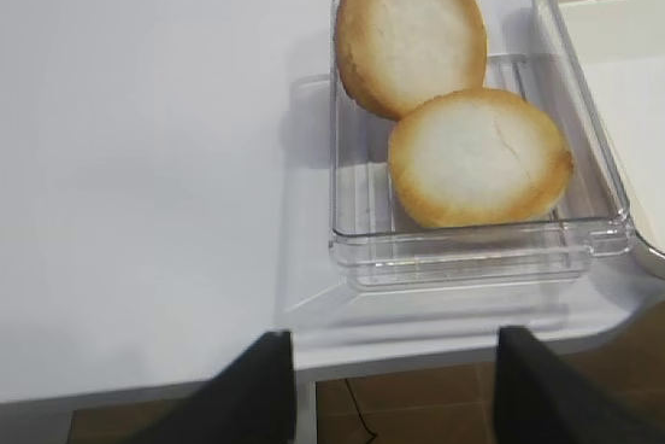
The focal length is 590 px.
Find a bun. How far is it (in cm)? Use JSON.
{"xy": [477, 157], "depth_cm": 30.5}
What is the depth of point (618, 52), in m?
0.40
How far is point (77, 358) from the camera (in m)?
0.29
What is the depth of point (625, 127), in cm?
35.6
